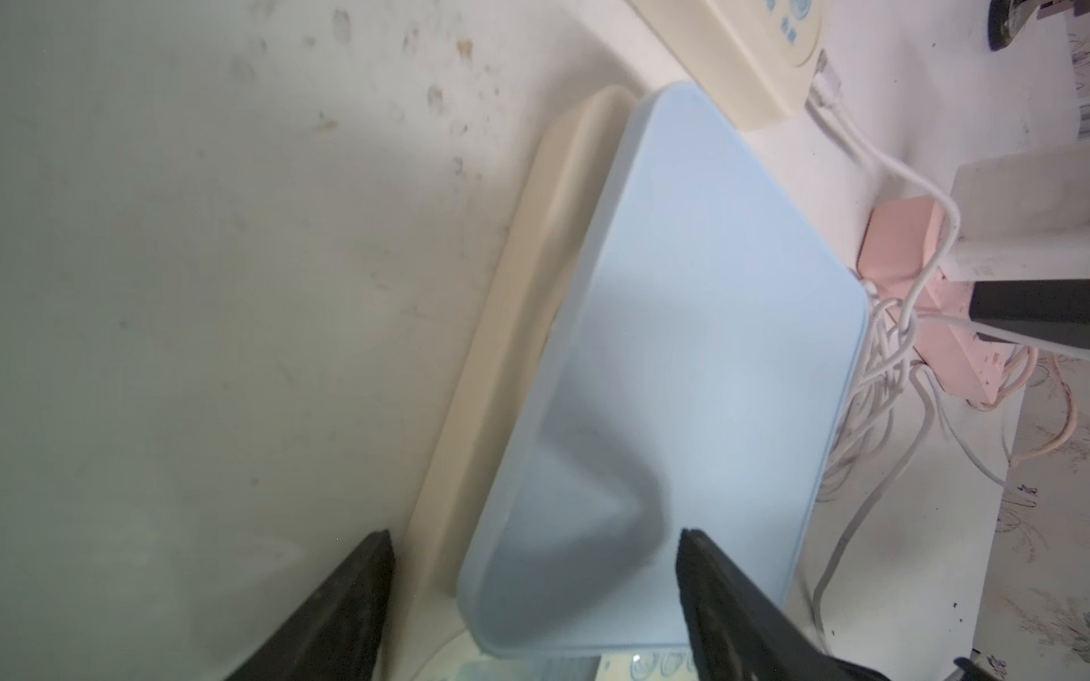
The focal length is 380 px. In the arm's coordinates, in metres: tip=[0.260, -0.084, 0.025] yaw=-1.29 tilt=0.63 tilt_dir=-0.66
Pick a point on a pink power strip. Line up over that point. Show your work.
Pink power strip: at (967, 360)
Spot straight below the gripper: (539, 551)
Error right in the image ≈ 0.331 m
Error up in the image ≈ 0.015 m
Image right, in the arm's axes = (cos(yaw), sin(yaw)) = (cos(-1.29), sin(-1.29)) = (0.277, -0.961)
Image up, in the arm's axes = (-sin(yaw), cos(yaw)) = (0.961, 0.277)
Move = error right × image right + error up × image up = 0.331 × (0.277, -0.961) + 0.015 × (0.961, 0.277) = (0.106, -0.314) m
Target = tip + move = (0.260, -0.084) + (0.106, -0.314) = (0.366, -0.398) m
Length of the move = √(0.106² + (-0.314)²) = 0.331 m
Lined up already (within 0.02 m)? 0.331 ≥ 0.02, so no
